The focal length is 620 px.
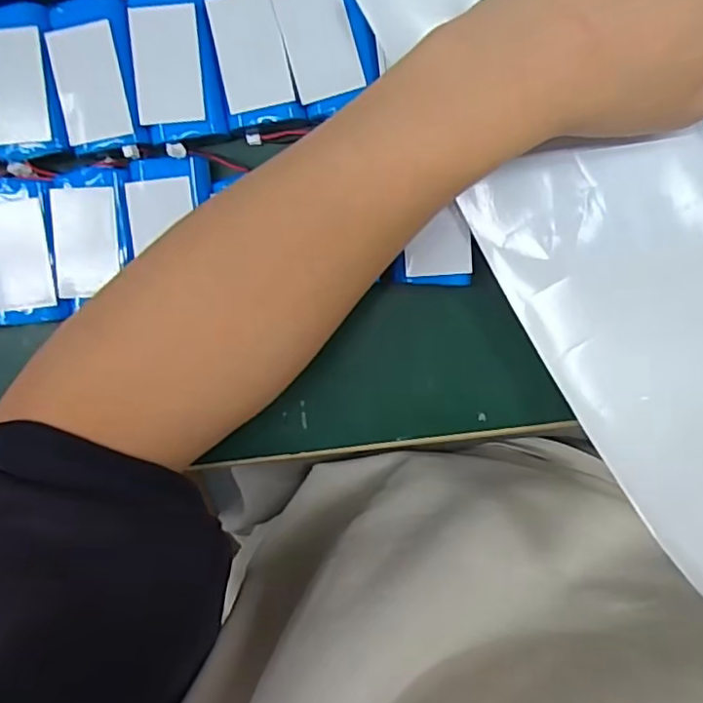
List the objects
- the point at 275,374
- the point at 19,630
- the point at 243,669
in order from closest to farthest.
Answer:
the point at 19,630 → the point at 275,374 → the point at 243,669

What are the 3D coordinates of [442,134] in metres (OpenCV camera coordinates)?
(0.032, -0.077, 0.214)

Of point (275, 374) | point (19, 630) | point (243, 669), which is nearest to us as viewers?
point (19, 630)

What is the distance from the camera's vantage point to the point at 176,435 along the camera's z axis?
0.265 m

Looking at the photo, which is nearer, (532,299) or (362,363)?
(532,299)

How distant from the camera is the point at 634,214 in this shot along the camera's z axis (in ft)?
0.876

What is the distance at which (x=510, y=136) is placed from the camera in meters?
0.218

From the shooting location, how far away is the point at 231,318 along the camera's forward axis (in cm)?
23.3

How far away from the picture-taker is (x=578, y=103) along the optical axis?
21.3 centimetres

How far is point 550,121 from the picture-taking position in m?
0.217

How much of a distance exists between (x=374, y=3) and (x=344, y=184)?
0.092 meters

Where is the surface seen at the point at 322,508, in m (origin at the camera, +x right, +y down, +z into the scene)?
(-0.018, 0.099, 0.400)

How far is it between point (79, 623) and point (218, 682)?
0.080 m

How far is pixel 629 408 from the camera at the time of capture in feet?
0.917

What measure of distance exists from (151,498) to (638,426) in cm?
21.5

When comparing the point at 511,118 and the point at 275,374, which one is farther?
the point at 275,374

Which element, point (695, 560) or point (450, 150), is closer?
point (450, 150)

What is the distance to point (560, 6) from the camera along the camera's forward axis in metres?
0.206

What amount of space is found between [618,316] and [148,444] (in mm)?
212

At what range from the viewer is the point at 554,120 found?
0.216m

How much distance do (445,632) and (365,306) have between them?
0.157m

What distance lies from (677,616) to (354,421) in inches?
7.54

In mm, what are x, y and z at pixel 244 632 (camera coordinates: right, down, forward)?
(-51, 135, 309)
